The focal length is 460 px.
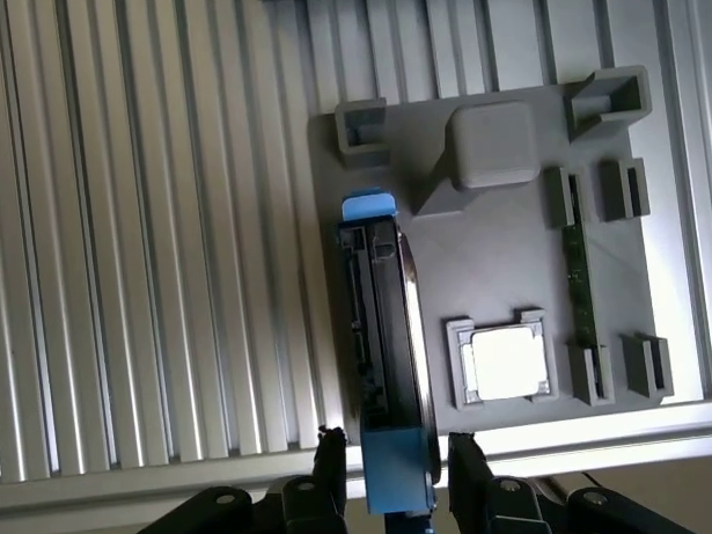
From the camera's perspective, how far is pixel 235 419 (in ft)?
0.99

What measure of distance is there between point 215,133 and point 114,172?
0.07 m

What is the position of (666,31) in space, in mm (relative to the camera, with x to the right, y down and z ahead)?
(204, -155, 298)

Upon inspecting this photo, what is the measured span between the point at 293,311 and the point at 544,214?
17.3 cm

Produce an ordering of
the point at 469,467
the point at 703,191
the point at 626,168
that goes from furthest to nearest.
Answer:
the point at 703,191 → the point at 626,168 → the point at 469,467

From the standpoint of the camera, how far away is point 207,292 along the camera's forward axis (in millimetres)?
301

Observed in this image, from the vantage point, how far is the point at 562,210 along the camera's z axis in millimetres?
273

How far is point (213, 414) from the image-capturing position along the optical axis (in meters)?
0.30

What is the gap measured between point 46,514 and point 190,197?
9.18 inches

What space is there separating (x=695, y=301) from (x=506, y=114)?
23.9 centimetres

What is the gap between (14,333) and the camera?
11.96 inches

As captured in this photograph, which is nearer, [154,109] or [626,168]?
[626,168]

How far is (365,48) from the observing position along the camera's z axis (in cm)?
30.1

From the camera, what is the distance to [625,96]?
0.27 meters

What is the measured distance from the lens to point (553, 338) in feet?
0.94

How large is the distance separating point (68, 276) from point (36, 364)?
6.3cm

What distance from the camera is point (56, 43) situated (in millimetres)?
305

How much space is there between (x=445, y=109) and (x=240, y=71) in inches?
5.39

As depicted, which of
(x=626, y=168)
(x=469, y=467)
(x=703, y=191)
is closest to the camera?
(x=469, y=467)

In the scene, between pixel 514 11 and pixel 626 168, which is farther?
pixel 514 11

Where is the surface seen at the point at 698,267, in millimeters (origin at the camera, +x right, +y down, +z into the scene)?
(226, 0, 295)

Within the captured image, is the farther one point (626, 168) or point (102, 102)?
point (102, 102)

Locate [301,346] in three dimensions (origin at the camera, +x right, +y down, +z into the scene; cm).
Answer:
(-3.6, 5.3, 30.0)
